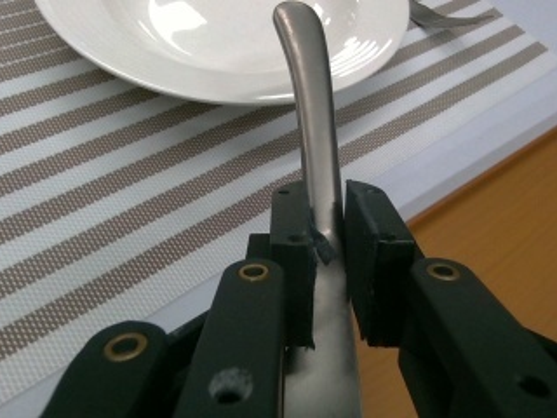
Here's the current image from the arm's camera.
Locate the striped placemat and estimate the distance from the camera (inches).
[49, 175], 7.1 in
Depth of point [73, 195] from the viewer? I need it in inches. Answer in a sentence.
The camera is separated from point [73, 195] by 7.0 in.
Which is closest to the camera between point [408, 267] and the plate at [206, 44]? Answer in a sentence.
Measured from the camera, the closer of point [408, 267] and the plate at [206, 44] is point [408, 267].
